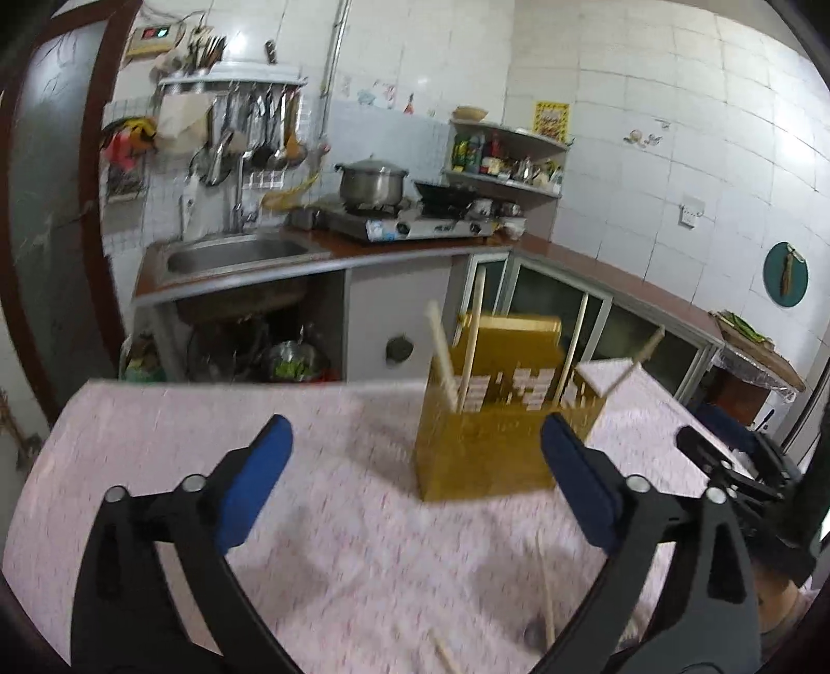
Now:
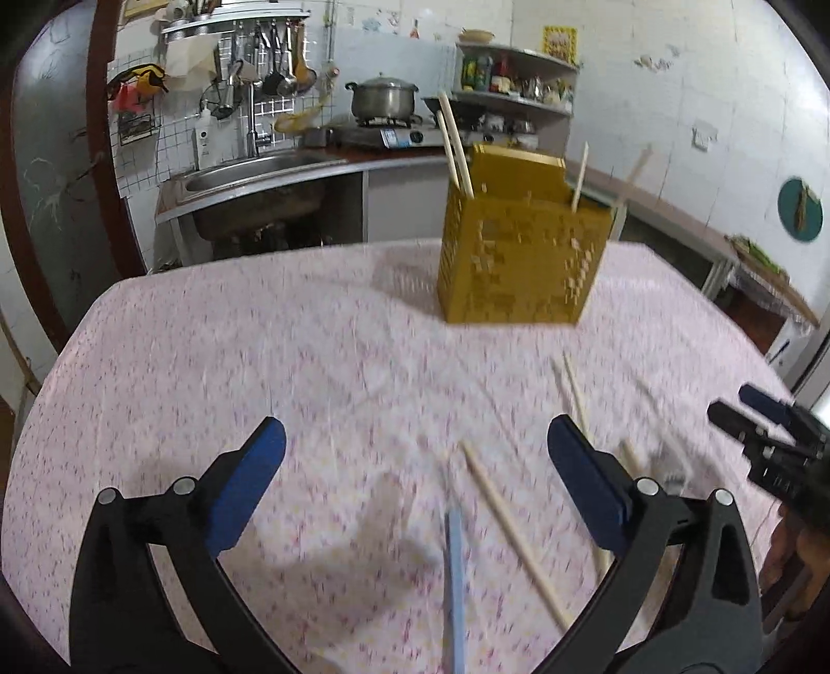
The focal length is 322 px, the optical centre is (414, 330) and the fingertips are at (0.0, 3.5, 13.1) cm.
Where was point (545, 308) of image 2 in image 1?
[524, 483]
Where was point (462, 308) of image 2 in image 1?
[440, 488]
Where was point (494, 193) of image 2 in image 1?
[479, 384]
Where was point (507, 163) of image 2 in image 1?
[497, 336]
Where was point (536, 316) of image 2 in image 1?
[514, 488]
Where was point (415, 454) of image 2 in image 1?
[388, 644]
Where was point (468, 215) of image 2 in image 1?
[448, 427]
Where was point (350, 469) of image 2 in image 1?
[331, 652]
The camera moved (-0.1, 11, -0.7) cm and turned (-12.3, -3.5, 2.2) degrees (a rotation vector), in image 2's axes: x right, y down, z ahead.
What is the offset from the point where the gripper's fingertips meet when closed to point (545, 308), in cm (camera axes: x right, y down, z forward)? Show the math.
Same point in image 1: (524, 483)
Lens distortion: too large to triangulate
Depth ≈ 30.8 cm
Right of the camera ≈ 13.3 cm
Down from the camera ≈ -2.2 cm
Offset = (right, down, depth) - fingertips = (13.3, -2.2, 30.8) - (0.0, 3.5, 13.1) = (13.3, -5.7, 17.7) cm
Is that point where the fingertips would close? no
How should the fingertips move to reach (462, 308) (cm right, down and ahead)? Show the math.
Same point in image 1: (440, 488)
Lens distortion: too large to triangulate
Depth ≈ 30.1 cm
Right of the camera = (x - centre x) · depth / focal length = (462 - 414) · 30.1 / 322 = 4.5 cm
Down from the camera = (y - centre y) · depth / focal length = (308 - 330) · 30.1 / 322 = -2.1 cm
Offset = (right, down, depth) - fingertips = (4.5, -2.1, 30.1) - (0.0, 3.5, 13.1) = (4.5, -5.6, 17.0) cm
Is that point where the fingertips would close? no
